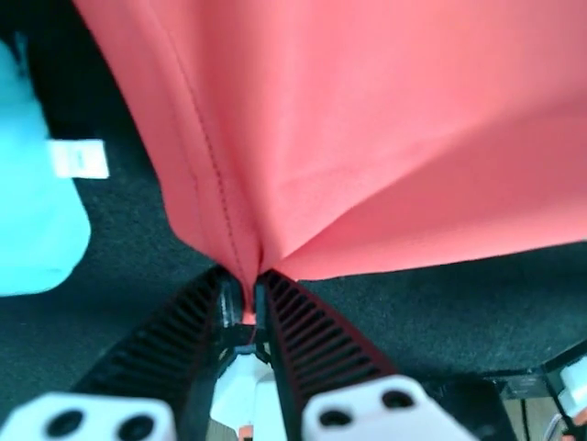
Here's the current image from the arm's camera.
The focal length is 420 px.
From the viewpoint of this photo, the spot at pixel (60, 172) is 15.9 centimetres away.
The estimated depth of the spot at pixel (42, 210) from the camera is 16.6 centimetres.
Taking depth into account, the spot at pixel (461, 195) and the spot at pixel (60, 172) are 15.4 centimetres apart.
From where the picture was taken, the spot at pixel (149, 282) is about 19.2 centimetres away.
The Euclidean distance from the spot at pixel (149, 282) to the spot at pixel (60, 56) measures 10.0 centimetres.
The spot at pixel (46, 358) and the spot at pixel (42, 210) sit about 9.2 centimetres from each other.
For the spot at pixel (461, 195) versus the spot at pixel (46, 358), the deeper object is the spot at pixel (46, 358).
